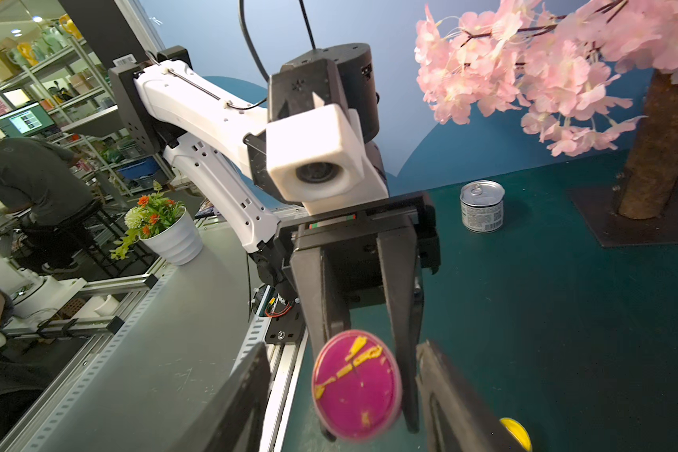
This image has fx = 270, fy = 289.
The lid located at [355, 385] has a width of 3.2 cm.
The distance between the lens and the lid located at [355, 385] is 9.5 cm.
